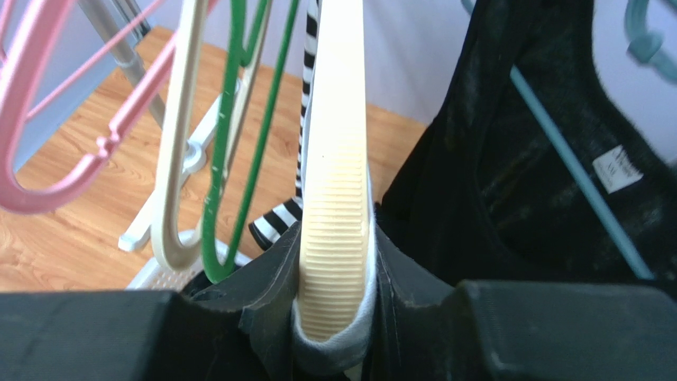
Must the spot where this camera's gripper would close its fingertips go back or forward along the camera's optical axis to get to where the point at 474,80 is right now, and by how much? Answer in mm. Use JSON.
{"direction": "forward", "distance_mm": 108}

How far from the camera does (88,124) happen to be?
26.15 inches

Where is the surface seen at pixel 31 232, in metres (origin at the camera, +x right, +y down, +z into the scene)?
(-0.515, 0.073, 0.574)

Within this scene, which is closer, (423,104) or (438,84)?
(438,84)

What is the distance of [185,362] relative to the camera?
4.1 cm

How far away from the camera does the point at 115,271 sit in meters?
0.549

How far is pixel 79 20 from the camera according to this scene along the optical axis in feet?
2.207

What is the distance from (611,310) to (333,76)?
0.354 ft

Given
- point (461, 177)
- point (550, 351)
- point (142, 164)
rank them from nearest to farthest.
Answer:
point (550, 351) → point (461, 177) → point (142, 164)

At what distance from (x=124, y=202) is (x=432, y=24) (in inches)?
22.97

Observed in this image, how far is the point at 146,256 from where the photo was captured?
0.559m

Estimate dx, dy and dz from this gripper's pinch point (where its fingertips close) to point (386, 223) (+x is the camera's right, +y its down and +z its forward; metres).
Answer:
(0.071, 0.029, 0.312)

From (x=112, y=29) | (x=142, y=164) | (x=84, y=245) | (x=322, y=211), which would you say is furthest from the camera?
(x=142, y=164)

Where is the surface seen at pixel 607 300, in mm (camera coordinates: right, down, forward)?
(27, 11, 33)

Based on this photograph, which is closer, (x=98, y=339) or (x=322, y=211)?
(x=98, y=339)

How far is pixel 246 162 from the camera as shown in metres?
0.633

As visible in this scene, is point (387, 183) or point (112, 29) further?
point (387, 183)

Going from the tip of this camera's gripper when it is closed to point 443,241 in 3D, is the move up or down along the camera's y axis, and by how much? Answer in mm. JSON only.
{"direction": "down", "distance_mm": 37}

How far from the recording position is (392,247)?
0.356ft

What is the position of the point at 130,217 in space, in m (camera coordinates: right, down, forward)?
(-0.353, 0.048, 0.587)

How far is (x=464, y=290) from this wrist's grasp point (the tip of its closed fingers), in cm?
11.3

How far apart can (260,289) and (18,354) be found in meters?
0.048

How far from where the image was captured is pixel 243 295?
0.233 ft

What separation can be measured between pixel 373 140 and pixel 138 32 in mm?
613

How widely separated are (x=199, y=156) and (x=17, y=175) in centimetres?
34.1

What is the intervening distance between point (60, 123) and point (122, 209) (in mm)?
252

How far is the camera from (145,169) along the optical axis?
0.625m
